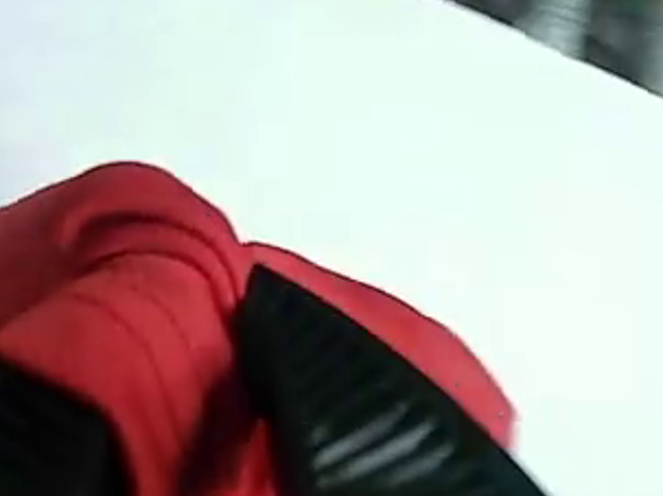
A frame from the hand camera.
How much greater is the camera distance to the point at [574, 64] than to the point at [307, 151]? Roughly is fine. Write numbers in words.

nine centimetres

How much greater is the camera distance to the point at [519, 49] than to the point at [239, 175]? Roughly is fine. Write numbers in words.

nine centimetres

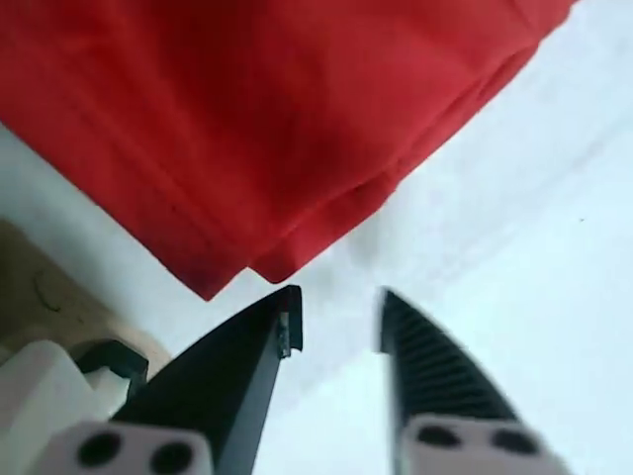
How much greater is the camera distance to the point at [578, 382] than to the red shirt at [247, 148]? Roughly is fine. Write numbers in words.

five centimetres

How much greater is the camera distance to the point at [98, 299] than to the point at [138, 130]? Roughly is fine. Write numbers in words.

two centimetres

